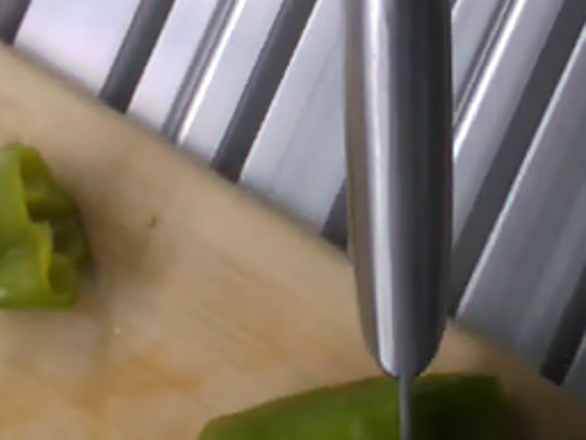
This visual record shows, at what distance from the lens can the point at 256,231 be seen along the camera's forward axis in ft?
0.996

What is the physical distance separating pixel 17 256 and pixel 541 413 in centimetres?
15.6

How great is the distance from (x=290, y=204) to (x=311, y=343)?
0.045 metres

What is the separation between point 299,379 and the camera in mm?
303

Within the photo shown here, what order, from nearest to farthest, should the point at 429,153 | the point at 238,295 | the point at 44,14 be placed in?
1. the point at 429,153
2. the point at 238,295
3. the point at 44,14

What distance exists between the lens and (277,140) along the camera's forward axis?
0.322m

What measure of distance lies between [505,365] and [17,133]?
15.8 centimetres

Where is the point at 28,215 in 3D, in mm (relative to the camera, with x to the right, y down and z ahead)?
(-70, -1, 288)

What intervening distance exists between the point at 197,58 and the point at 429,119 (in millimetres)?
184

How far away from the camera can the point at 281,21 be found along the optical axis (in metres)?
0.321

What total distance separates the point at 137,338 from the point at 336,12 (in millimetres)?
115

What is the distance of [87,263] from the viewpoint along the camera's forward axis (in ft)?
1.016

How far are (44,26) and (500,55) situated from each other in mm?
141

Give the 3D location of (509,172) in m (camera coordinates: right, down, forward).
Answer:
(0.067, -0.015, 0.313)

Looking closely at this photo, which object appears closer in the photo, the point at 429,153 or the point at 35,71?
the point at 429,153

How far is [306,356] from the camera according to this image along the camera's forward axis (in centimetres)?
30.2

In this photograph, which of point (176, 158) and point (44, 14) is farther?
point (44, 14)

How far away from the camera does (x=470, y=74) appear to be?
0.314 m

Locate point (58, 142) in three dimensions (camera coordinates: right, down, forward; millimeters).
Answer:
(-67, -23, 309)

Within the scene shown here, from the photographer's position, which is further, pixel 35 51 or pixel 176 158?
pixel 35 51

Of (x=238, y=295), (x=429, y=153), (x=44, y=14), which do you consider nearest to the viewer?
(x=429, y=153)

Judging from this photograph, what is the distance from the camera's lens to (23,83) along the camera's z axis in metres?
0.310

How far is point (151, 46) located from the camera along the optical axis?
1.071 feet
